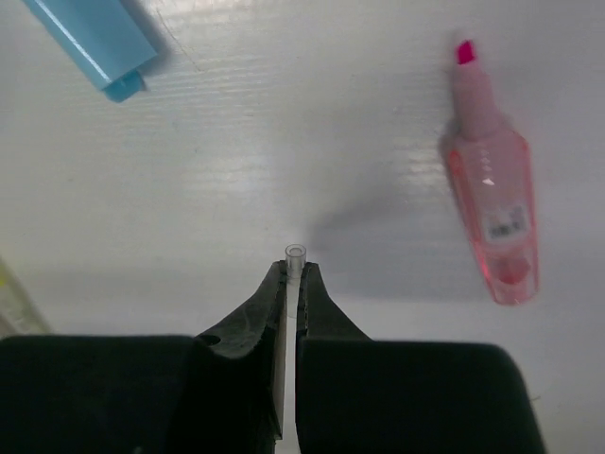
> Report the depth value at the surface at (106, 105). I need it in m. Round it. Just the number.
0.14
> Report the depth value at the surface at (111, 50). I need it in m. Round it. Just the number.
0.11
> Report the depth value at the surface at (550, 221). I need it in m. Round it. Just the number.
0.15
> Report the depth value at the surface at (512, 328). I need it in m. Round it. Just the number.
0.19
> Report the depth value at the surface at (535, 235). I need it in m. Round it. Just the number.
0.16
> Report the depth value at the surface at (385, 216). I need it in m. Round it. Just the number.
0.16
